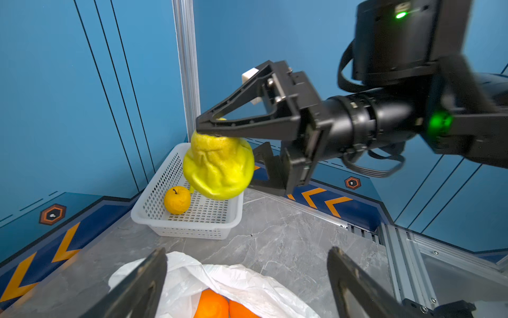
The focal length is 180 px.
Q1. Is the breadth of the yellow fruit at (177, 198) smaller than 0.038 m?
A1. no

Q2. Which is the far one, the orange at (212, 306) or the yellow fruit at (177, 198)? Answer in a sentence.
A2. Seen from the camera, of the orange at (212, 306) and the yellow fruit at (177, 198) the further one is the yellow fruit.

Q3. What distance separates the white basket at (205, 213) from the orange at (212, 306)? Answer in a sentence.
A3. The estimated distance from the orange at (212, 306) to the white basket at (205, 213) is 0.259 m.

